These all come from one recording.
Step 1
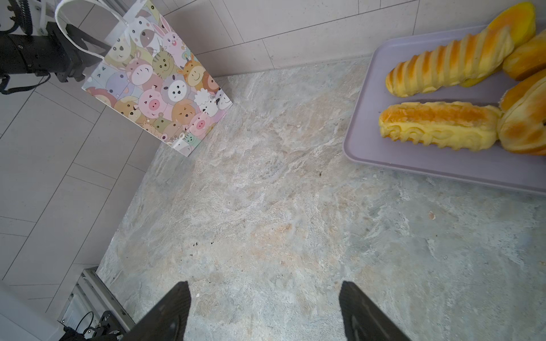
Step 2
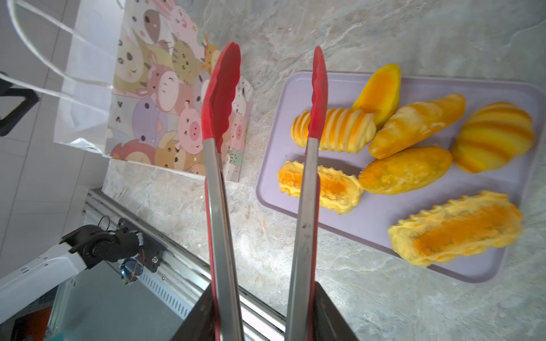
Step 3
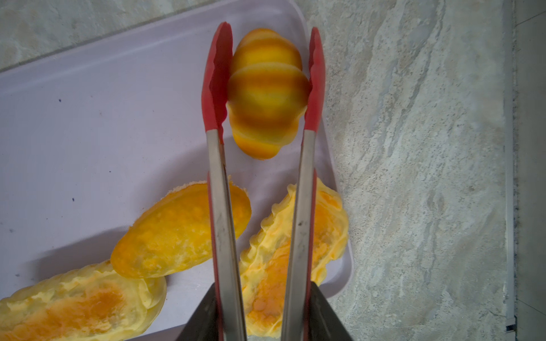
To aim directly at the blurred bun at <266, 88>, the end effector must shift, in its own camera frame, up.
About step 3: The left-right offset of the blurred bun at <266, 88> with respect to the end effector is 0.4 centimeters to the right.
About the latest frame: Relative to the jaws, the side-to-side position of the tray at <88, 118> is 15.6 centimeters to the left.
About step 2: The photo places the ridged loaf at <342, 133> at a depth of 29.0 centimeters.
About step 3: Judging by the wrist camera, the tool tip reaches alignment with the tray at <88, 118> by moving up.
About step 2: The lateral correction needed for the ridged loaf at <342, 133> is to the right.
